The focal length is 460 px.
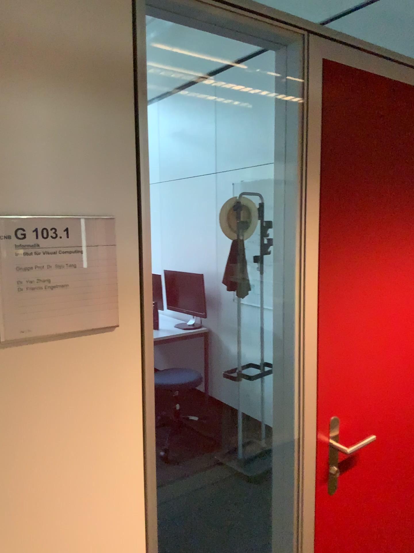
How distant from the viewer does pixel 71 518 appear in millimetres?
873

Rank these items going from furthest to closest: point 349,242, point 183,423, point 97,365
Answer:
point 183,423 > point 349,242 > point 97,365

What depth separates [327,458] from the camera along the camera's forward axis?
131 cm

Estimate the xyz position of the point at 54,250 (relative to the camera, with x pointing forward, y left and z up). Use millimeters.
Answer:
(812, 270, 35)

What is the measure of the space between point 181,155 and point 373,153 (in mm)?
3430

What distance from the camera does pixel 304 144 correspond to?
116 cm

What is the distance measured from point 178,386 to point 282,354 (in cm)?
230

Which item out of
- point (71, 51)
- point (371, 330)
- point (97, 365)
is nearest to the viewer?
point (71, 51)

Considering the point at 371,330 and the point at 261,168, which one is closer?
the point at 371,330

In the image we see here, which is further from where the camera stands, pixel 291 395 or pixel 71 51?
pixel 291 395

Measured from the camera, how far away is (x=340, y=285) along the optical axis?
128cm

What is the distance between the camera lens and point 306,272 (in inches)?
46.9

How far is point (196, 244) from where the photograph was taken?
4469 mm

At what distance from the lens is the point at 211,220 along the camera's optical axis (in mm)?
4250

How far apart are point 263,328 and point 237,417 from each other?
0.87 metres

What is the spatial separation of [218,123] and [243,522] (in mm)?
3092

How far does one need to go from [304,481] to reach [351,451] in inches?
7.5

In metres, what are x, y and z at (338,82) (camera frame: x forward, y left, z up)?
(1.21, -0.35, 0.50)

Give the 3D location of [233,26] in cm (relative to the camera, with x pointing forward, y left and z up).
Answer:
(104, -6, 55)

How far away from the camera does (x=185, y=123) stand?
4520 millimetres

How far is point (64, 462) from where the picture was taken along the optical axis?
86 cm

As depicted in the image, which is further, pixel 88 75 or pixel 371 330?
pixel 371 330

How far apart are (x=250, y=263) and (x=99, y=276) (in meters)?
2.30
